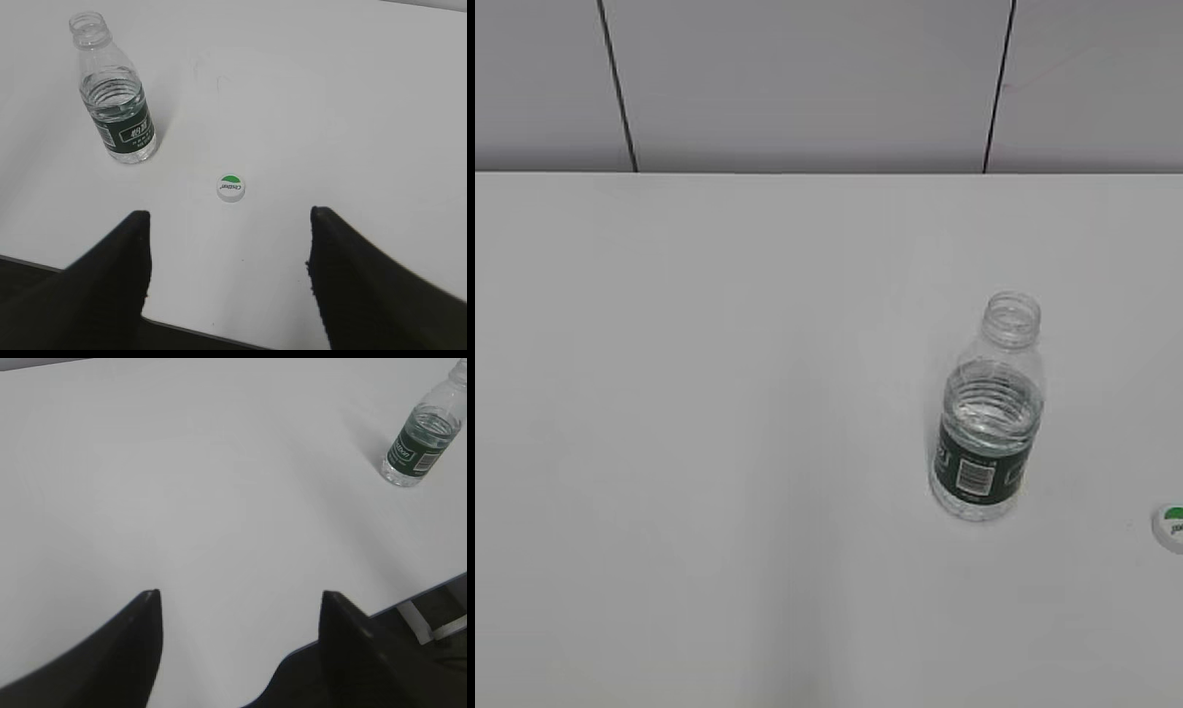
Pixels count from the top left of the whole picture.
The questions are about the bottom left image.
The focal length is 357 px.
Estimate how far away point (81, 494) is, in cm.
45.1
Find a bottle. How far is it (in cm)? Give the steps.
Pixel: (419, 449)
Edge pixels: (413, 409), (453, 440)
Apparent size = √((453 - 413)² + (440 - 409)²) = 51 px
Actual size ≈ 5.9 cm
Depth = focal length × actual size / apparent size = 357 × 5.9 / 51 = 41.3 cm
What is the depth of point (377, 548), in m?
0.45
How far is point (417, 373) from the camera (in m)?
0.71
